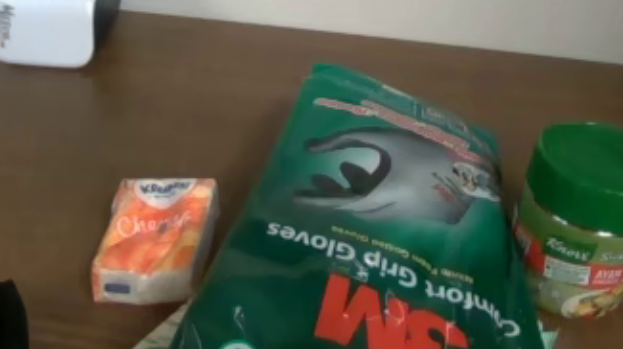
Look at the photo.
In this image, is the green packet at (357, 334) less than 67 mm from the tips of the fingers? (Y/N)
N
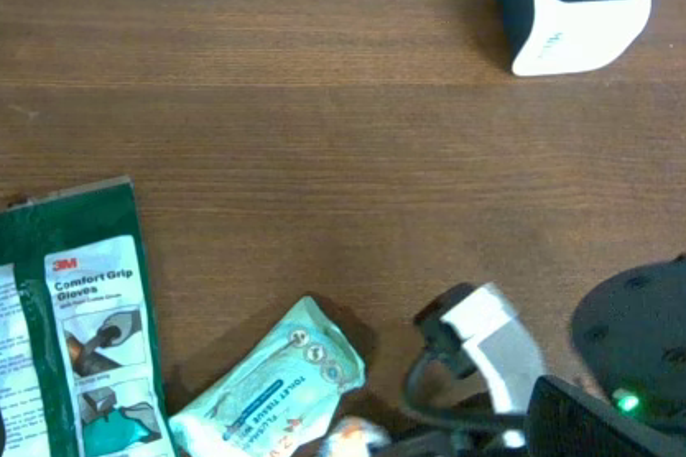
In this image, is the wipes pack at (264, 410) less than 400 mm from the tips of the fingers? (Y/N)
Y
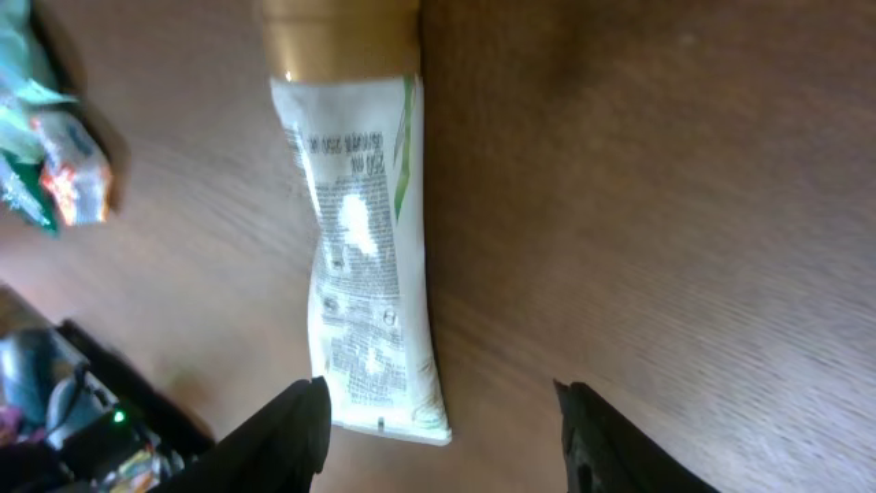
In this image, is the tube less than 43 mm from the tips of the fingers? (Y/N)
N
